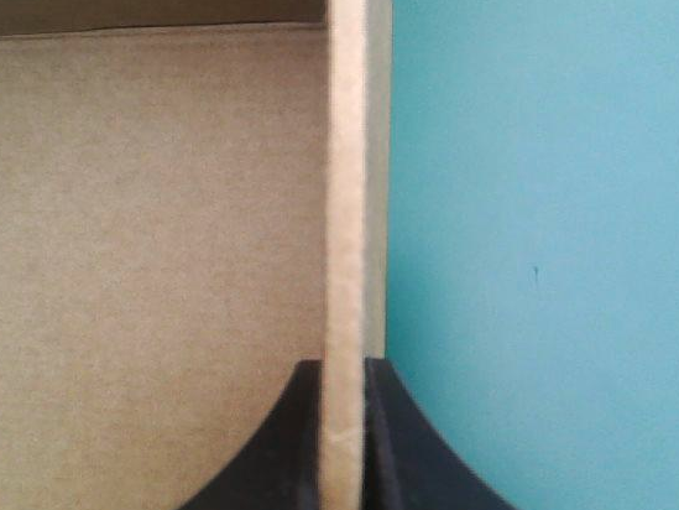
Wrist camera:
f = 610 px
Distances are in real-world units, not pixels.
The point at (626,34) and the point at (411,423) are 27.6 cm apart.
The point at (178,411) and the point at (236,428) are 1.7 cm apart.
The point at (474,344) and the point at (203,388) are 13.9 cm apart.
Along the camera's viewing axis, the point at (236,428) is 17.5 cm out.
